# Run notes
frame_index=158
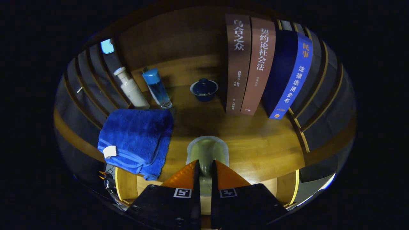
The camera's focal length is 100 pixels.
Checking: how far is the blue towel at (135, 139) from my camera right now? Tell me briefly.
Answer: 164 mm from the camera.
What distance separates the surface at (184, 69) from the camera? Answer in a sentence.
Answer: It's 304 mm away.
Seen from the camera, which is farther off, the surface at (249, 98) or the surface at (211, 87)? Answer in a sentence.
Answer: The surface at (211, 87), it's more distant.
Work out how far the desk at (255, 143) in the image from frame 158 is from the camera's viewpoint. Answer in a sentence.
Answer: It's roughly 205 mm from the lens.
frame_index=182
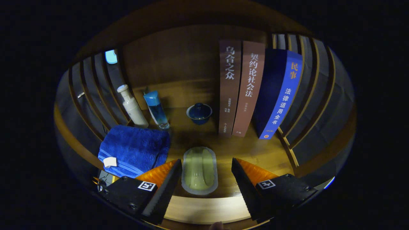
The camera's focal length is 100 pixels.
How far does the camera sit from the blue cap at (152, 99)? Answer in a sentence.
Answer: The camera is 227 mm from the blue cap at (152, 99).
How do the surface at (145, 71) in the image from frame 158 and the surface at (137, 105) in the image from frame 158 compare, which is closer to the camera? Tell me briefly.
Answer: Closer: the surface at (145, 71) in the image from frame 158
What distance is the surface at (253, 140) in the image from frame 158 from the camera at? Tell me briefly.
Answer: 211 mm or so.
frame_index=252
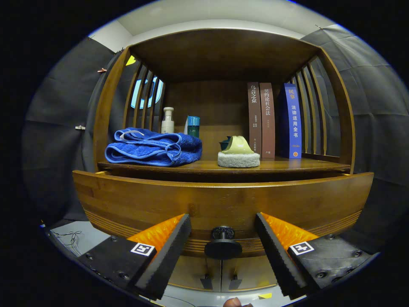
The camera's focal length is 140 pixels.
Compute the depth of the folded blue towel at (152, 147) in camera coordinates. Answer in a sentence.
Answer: I'd say 232 mm.
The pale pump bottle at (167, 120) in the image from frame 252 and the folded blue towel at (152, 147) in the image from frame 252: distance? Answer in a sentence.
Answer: It's about 236 mm.
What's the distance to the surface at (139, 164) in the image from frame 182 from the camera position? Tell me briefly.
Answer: 154 mm.
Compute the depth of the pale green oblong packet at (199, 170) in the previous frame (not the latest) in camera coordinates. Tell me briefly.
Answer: Roughly 161 mm from the viewpoint.
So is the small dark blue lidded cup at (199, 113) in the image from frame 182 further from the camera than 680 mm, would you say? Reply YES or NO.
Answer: NO
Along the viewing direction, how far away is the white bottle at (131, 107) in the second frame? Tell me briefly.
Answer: Depth: 247 mm.
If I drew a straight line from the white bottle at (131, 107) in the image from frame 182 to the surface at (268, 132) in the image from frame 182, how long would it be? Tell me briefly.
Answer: Around 388 mm.
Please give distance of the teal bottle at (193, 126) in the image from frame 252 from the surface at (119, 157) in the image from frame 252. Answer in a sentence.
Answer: I get 249 mm.
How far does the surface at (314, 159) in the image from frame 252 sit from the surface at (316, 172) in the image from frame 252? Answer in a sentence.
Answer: I'd say 169 mm.
